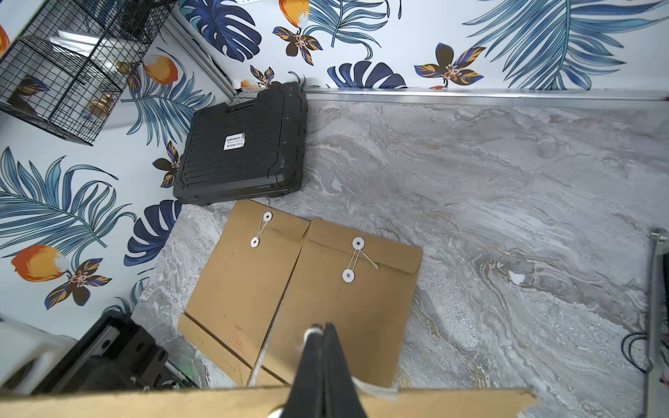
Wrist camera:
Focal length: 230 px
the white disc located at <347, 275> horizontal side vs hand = Right.
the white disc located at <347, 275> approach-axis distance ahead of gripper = 299 mm.
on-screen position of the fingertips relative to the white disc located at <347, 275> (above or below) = Below.
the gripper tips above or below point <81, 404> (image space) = Above.
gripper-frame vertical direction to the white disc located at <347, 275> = Down.
